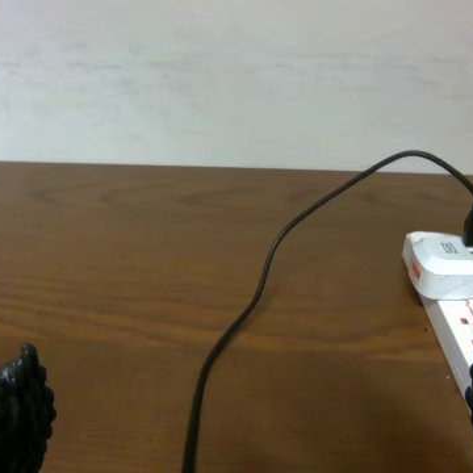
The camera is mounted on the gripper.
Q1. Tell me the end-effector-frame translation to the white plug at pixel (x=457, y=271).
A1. right 15.2 centimetres, then down 8.4 centimetres, then forward 20.4 centimetres

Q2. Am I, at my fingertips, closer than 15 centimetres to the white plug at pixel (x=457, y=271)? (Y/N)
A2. N

